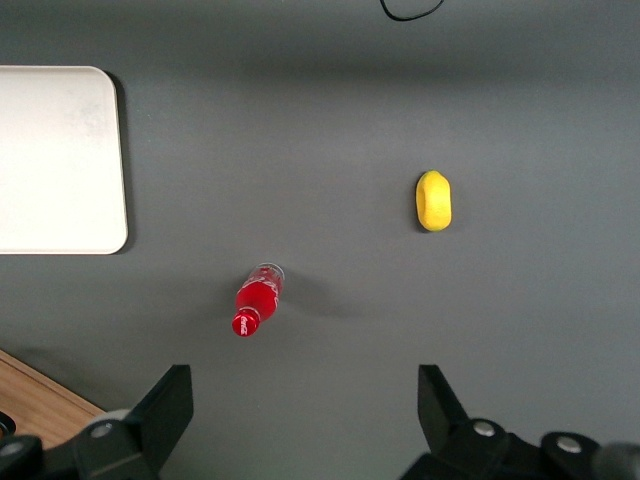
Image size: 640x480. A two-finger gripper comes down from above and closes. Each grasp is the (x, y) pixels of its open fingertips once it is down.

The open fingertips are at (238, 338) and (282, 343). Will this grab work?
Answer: No

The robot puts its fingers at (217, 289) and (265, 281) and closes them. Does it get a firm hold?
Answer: No

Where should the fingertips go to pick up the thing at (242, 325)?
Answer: [[229, 305], [269, 324]]

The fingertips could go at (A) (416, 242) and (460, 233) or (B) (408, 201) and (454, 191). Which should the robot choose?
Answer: B

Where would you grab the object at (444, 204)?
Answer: [[404, 188], [458, 215]]

